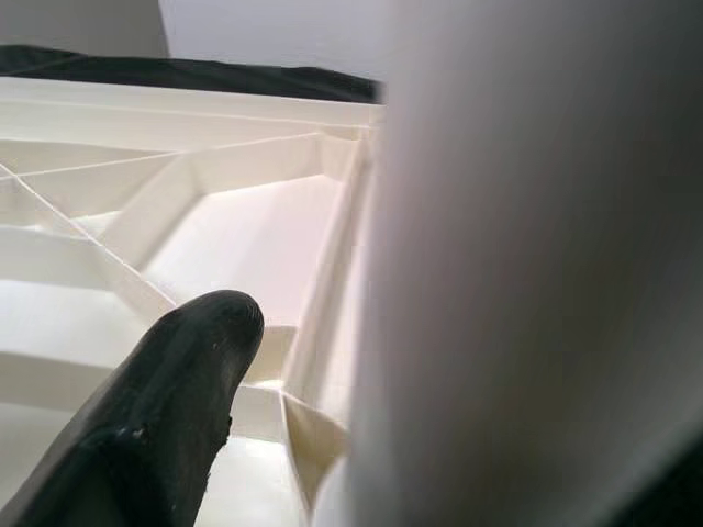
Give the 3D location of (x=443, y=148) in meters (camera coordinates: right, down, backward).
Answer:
(0.019, -0.023, -0.093)

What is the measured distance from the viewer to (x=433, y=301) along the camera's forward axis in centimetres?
8.1

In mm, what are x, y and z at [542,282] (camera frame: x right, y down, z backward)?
(26, 3, -61)

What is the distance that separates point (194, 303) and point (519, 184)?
0.221ft

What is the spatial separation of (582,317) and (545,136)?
1.03 inches

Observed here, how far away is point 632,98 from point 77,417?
0.286ft

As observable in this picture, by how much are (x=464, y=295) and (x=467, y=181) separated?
2.1 cm

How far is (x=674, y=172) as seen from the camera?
0.05 meters

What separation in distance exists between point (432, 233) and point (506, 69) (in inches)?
1.26

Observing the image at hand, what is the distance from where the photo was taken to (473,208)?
75 millimetres

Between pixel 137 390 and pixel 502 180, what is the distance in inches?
2.47

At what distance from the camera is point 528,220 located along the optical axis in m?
0.06

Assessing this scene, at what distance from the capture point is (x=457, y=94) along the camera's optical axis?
94 mm

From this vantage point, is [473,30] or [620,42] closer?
[620,42]

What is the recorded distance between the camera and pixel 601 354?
0.06 m

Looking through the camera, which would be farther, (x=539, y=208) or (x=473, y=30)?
(x=473, y=30)

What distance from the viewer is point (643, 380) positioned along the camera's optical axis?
60mm

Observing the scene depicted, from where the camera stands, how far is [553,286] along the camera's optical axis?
0.06m

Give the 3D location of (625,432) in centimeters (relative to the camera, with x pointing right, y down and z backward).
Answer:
(4.1, 2.6, -6.6)

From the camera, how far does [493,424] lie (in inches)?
2.75
